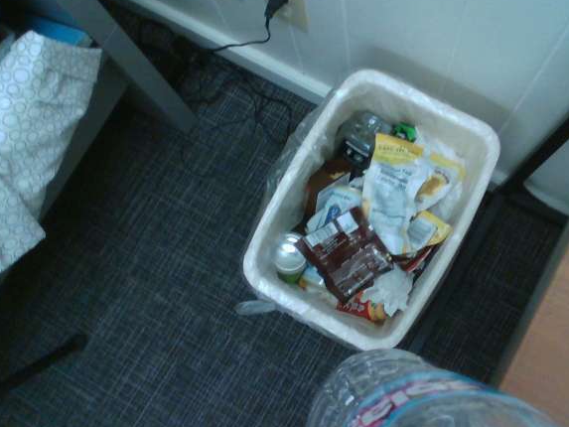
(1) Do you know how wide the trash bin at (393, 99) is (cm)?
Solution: That'd be about 23 centimeters.
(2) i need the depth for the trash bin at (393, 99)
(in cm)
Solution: Roughly 76 centimeters from the viewpoint.
